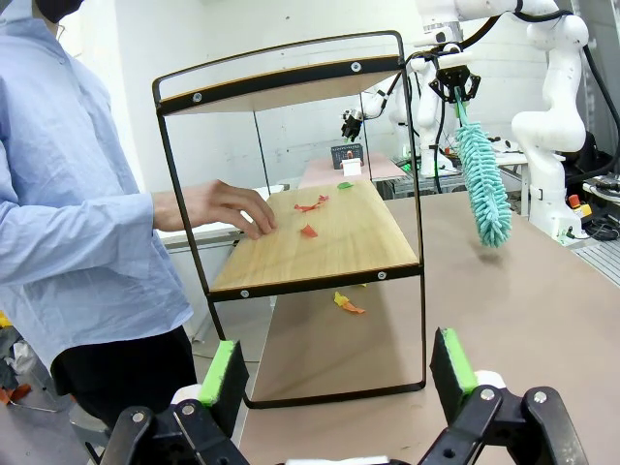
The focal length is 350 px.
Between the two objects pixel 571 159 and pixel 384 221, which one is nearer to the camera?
pixel 384 221

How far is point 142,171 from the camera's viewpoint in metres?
1.730

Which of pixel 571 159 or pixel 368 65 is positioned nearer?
pixel 368 65

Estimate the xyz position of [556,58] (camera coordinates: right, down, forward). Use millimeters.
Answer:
(655, -525, 692)

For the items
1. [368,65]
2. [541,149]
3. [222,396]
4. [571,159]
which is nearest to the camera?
[222,396]

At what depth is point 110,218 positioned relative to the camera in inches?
13.84

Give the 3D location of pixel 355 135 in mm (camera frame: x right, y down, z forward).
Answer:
(245, -749, 2181)

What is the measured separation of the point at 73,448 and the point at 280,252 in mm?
1444

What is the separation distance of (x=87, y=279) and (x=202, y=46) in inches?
121.95

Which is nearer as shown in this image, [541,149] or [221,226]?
[541,149]

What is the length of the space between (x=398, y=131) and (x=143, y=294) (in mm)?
2533

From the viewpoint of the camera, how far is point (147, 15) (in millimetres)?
1703

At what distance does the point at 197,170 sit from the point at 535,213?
2.314 m

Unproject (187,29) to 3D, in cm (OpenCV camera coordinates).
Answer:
(-107.5, -182.6, 235.3)

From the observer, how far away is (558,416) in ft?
0.254

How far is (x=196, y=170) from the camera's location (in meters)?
2.498

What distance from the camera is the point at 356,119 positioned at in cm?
206.7

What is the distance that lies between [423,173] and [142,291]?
5.868ft

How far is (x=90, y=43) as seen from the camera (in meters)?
1.384

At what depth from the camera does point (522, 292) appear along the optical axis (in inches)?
19.64

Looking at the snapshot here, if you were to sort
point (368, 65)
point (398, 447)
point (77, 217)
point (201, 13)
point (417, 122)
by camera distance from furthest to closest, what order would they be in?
point (201, 13)
point (417, 122)
point (77, 217)
point (398, 447)
point (368, 65)

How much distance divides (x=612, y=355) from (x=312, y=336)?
427 millimetres

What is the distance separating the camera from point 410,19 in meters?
2.867
